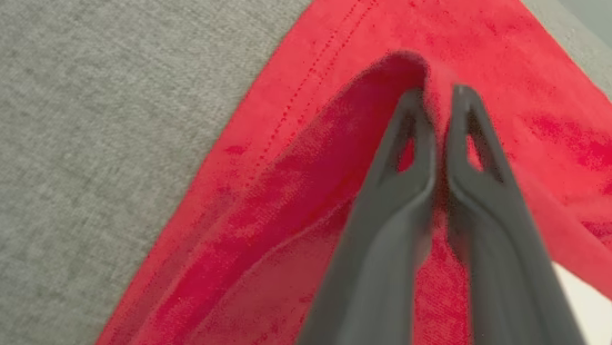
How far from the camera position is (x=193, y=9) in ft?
0.500

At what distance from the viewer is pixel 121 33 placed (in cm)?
13.9

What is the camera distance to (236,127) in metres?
0.144

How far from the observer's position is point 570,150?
8.27 inches

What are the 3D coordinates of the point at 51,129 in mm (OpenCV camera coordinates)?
(-51, -9, 124)

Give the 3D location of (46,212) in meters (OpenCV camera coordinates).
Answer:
(-0.049, 0.007, 0.119)

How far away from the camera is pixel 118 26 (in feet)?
0.458

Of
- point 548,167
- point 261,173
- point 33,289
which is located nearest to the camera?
point 33,289

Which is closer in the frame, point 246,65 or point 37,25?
point 37,25

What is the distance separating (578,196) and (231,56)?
0.141 metres

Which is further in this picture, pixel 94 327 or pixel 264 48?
pixel 264 48

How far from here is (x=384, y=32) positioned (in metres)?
0.185

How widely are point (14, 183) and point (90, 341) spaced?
0.108 feet

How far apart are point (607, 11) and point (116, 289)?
0.685m

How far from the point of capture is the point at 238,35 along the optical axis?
0.514ft

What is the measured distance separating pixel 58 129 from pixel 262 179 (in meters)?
0.043

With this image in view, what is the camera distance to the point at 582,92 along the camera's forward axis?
8.63 inches

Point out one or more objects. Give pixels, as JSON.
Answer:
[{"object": "garment", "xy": [335, 181]}]
